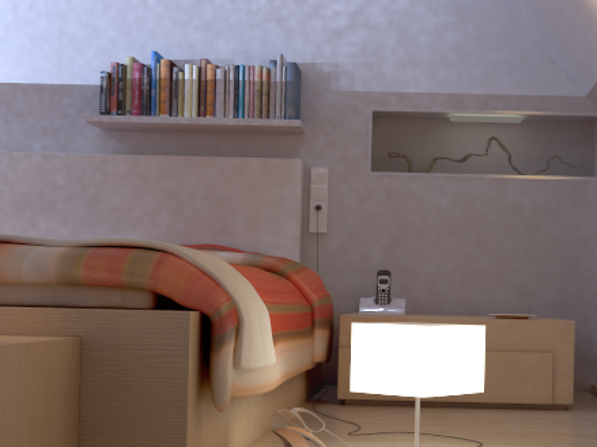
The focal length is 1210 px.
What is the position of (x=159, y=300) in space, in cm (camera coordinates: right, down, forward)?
(-28, 16, 254)

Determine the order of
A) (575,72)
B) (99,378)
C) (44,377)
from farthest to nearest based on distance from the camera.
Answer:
1. (575,72)
2. (99,378)
3. (44,377)

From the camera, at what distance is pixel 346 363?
14.3ft

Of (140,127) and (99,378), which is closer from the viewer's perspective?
(99,378)

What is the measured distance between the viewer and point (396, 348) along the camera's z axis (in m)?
2.83

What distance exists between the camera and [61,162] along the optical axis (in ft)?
17.8

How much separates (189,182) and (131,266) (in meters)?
2.89

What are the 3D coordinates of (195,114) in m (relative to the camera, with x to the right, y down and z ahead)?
(-0.43, -0.46, 5.26)

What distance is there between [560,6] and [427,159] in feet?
4.17

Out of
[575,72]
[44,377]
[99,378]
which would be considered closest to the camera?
[44,377]

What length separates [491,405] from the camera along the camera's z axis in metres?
4.35

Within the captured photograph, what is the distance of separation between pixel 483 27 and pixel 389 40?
42 cm

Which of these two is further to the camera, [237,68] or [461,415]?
[237,68]

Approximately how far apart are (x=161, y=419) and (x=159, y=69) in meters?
3.15

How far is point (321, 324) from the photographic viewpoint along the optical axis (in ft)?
14.0

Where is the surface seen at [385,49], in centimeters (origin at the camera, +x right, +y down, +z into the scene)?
(39, -77, 539)

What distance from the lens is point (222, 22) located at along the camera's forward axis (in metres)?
5.48

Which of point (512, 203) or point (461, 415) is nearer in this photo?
point (461, 415)

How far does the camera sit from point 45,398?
2.15 m

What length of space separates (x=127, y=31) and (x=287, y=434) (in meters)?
3.16

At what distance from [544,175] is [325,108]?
1.01m

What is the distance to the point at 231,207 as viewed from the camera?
5316 mm

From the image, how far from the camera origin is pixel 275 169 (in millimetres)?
5306
